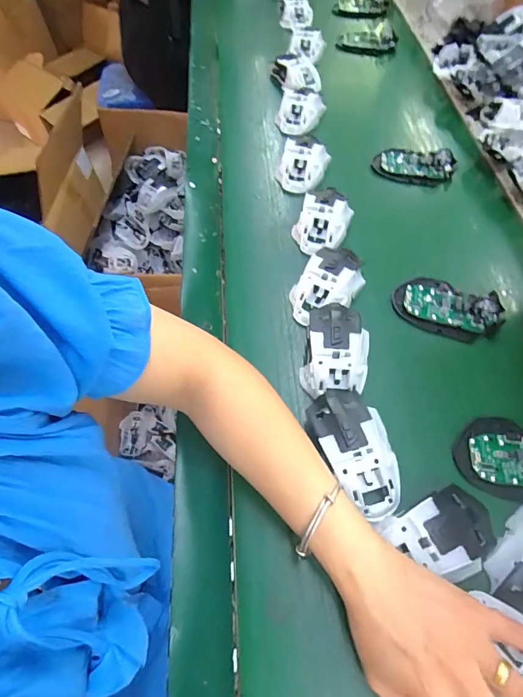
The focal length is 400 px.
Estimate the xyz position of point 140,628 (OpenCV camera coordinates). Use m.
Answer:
(-0.087, 0.200, 0.282)

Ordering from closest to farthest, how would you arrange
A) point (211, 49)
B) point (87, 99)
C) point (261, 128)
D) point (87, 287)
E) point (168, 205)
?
1. point (87, 287)
2. point (261, 128)
3. point (211, 49)
4. point (168, 205)
5. point (87, 99)

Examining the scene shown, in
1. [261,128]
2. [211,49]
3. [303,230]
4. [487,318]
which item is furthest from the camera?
[211,49]

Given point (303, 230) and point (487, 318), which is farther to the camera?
point (303, 230)

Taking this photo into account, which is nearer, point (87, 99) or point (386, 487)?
point (386, 487)

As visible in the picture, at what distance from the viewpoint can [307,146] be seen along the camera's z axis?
0.568m

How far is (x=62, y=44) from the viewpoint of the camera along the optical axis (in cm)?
220.5

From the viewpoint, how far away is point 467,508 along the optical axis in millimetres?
337

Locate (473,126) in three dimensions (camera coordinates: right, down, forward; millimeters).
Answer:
(320, -336, 598)

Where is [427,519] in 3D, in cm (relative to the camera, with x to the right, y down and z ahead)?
(13.4, 13.8, 31.9)

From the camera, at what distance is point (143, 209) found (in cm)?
97.0

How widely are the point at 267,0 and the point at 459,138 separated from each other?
1.990ft

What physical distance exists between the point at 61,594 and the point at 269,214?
1.567 ft

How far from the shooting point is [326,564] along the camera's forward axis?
11.62 inches

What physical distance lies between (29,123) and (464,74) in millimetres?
1899

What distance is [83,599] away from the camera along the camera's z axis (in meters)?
0.239

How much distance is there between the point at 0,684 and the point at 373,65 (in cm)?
97.9

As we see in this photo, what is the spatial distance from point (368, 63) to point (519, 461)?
77.9cm

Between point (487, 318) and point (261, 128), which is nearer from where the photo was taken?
point (487, 318)

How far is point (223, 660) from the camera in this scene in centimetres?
30.3

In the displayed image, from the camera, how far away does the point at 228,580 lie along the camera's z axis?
1.095 feet

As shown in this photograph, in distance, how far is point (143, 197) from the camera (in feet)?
3.142

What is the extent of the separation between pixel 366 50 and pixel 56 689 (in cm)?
99.2
